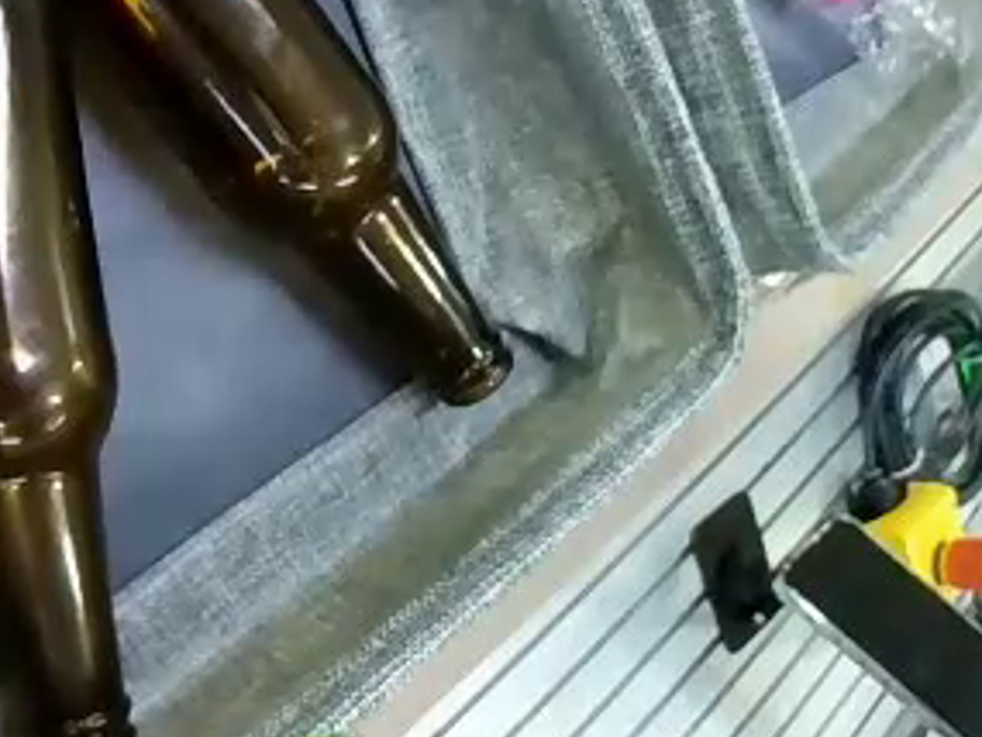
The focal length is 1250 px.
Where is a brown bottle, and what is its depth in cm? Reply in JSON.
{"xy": [284, 122], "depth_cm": 31.6}
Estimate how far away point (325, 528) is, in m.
0.364
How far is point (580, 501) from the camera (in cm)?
33.3
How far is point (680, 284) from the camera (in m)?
0.390
